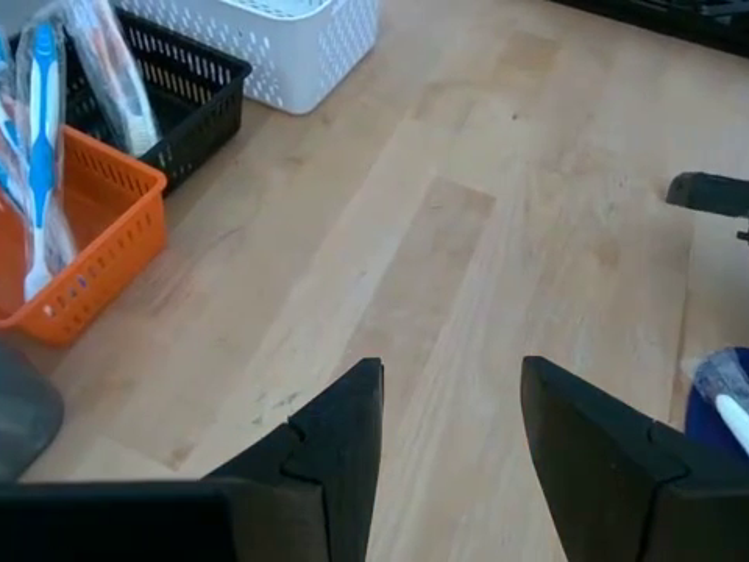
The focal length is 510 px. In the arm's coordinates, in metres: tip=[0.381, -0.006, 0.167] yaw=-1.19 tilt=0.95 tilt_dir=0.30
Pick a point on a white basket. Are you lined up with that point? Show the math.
White basket: pixel (301, 39)
Going straight down, the gripper lands at: (385, 518)
Error right in the image ≈ -0.067 m
Error up in the image ≈ 0.279 m
Image right, in the arm's axes = (cos(yaw), sin(yaw)) = (cos(-1.19), sin(-1.19)) = (0.372, -0.928)
Image up, in the arm's axes = (-sin(yaw), cos(yaw)) = (0.928, 0.372)
Move = error right × image right + error up × image up = -0.067 × (0.372, -0.928) + 0.279 × (0.928, 0.372) = (0.234, 0.166) m
Goal = tip + move = (0.381, -0.006) + (0.234, 0.166) = (0.615, 0.160) m
Length of the move = √(0.234² + 0.166²) = 0.287 m
Lined up (within 0.02 m)? 0.287 ≥ 0.02, so no
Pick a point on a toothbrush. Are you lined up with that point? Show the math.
Toothbrush: pixel (46, 94)
Going straight down, the gripper lands at: (385, 518)
Error right in the image ≈ -0.207 m
Error up in the image ≈ 0.211 m
Image right, in the arm's axes = (cos(yaw), sin(yaw)) = (cos(-1.19), sin(-1.19)) = (0.372, -0.928)
Image up, in the arm's axes = (-sin(yaw), cos(yaw)) = (0.928, 0.372)
Move = error right × image right + error up × image up = -0.207 × (0.372, -0.928) + 0.211 × (0.928, 0.372) = (0.119, 0.271) m
Goal = tip + move = (0.381, -0.006) + (0.119, 0.271) = (0.500, 0.265) m
Length of the move = √(0.119² + 0.271²) = 0.296 m
Lined up (within 0.02 m)? 0.296 ≥ 0.02, so no
